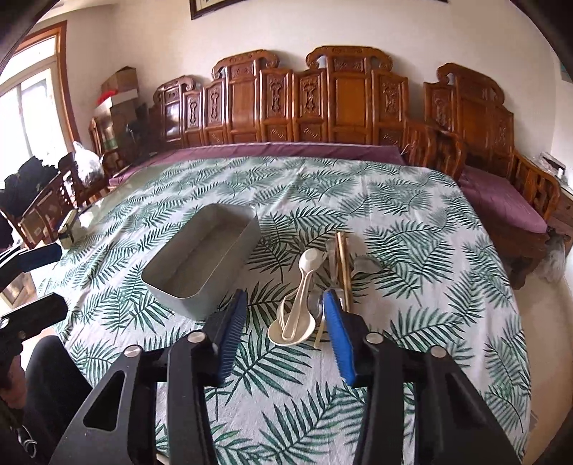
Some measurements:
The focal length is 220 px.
the spot at pixel (400,120) camera range - 995 millimeters
the spot at pixel (176,156) distance from viewpoint - 1380 millimeters
the spot at pixel (217,410) or the spot at pixel (461,332) farther away - the spot at pixel (461,332)
estimated depth of the spot at pixel (331,104) - 1096 millimeters
farther object (the spot at pixel (215,108) | the spot at pixel (179,322)) - the spot at pixel (215,108)
